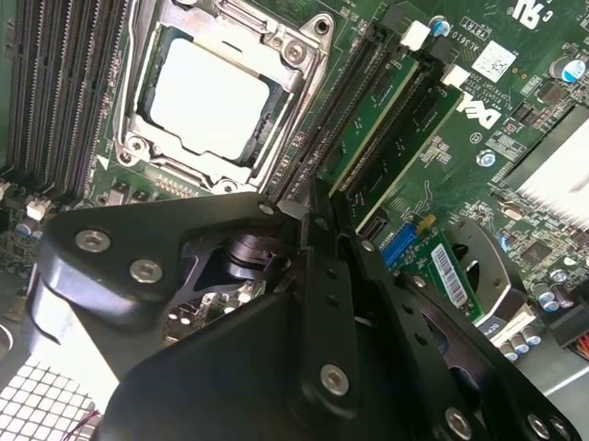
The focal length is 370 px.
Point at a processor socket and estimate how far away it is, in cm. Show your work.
Position in the image: (227, 78)
Edges: (133, 80), (306, 109)
Apparent span = sqrt((306 - 133)^2 + (109 - 80)^2) = 175 px
Actual span ≈ 7.4 cm
Depth = focal length * actual span / apparent span = 370 * 7.4 / 175 = 15.6 cm
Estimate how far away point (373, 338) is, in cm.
9.0
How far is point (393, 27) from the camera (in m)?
0.12
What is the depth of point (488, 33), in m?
0.14
